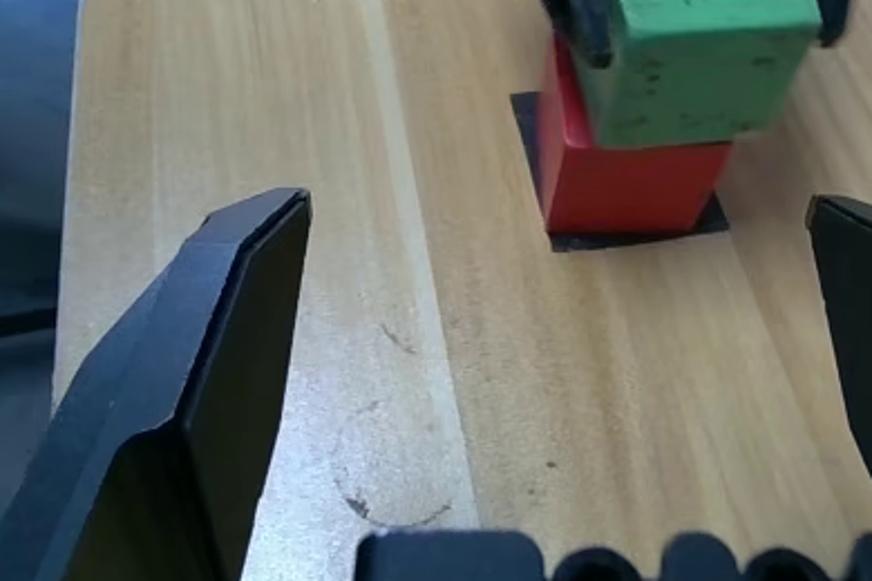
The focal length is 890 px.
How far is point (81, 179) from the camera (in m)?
0.226
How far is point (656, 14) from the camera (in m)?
0.165
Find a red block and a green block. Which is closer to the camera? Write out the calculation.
Red block: pixel (627, 177), depth ≈ 20.5 cm
Green block: pixel (698, 1), depth ≈ 16.8 cm
Compare the depths: 16.8 < 20.5
Closer to the camera: green block
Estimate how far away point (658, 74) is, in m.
0.172
